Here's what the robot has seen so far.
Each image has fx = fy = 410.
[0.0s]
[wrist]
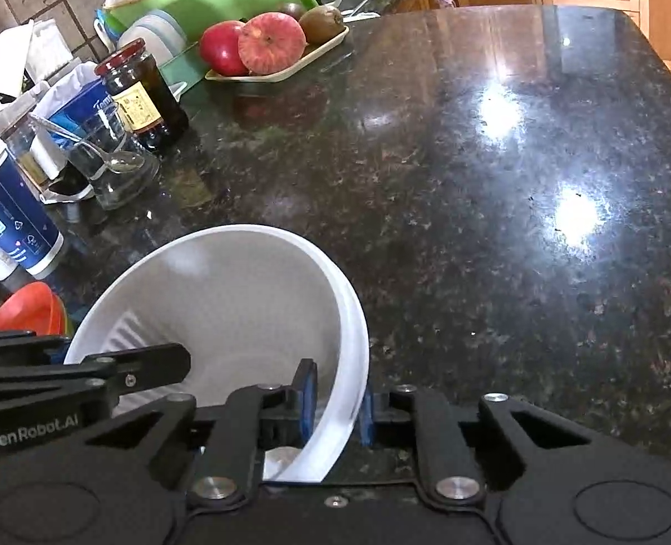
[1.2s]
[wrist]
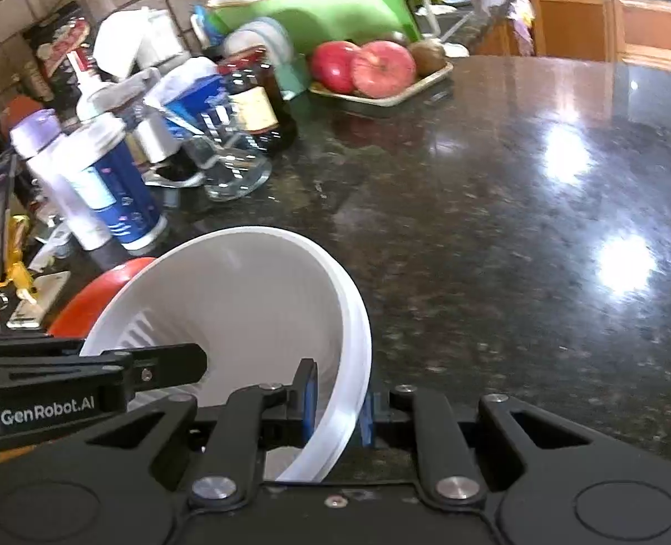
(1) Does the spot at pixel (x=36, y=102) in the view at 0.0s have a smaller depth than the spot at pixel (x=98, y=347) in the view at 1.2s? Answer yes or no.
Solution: No
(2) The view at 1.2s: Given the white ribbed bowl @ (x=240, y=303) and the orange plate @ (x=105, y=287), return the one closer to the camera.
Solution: The white ribbed bowl
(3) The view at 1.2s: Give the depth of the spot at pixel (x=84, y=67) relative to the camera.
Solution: 0.567 meters
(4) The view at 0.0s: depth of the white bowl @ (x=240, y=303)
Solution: 0.177 meters
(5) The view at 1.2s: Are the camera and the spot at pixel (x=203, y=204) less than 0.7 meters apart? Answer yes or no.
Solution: Yes
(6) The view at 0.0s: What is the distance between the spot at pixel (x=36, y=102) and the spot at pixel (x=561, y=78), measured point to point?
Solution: 0.629 meters
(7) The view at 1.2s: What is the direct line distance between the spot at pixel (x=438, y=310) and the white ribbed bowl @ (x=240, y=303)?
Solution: 0.144 meters
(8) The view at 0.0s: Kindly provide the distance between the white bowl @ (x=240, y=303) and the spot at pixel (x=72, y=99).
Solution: 0.434 meters
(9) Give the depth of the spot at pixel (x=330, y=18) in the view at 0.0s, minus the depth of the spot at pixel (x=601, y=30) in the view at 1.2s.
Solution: -1.222 meters
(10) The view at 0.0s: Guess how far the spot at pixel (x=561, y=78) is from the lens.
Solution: 0.303 meters
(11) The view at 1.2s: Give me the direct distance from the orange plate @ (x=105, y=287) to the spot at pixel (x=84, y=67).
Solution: 0.483 meters
